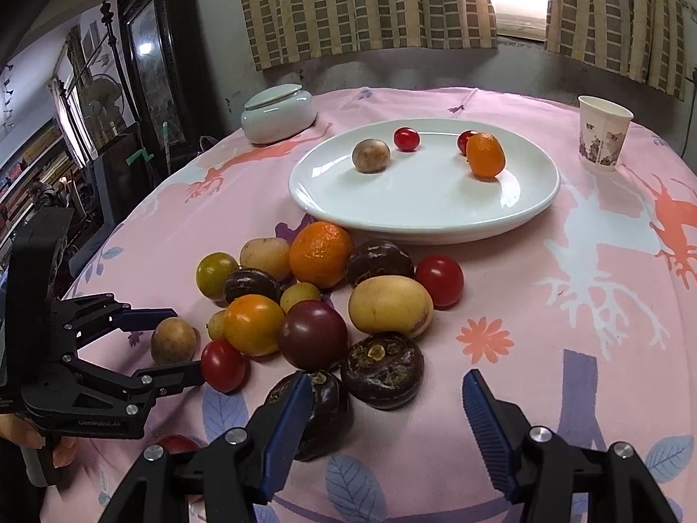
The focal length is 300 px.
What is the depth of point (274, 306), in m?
0.172
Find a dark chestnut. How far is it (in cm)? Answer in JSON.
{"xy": [331, 419], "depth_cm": 13.2}
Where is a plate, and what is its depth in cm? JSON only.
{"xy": [427, 199], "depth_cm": 26.1}
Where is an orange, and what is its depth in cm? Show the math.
Pixel: (320, 249)
Edge pixels: (310, 282), (331, 223)
Apparent size = sqrt((331 - 310)^2 + (282 - 223)^2) = 63 px
True size ≈ 4.1 cm
Depth = focal length * true size / apparent size = 300 * 4.1 / 63 = 19.5 cm
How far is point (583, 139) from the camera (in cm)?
27.4
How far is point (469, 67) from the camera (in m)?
0.758
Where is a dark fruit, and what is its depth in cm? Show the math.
Pixel: (383, 369)
Edge pixels: (364, 402), (404, 335)
Apparent size = sqrt((404 - 364)^2 + (402 - 335)^2) = 78 px
True size ≈ 4.0 cm
Depth = focal length * true size / apparent size = 300 * 4.0 / 78 = 15.4 cm
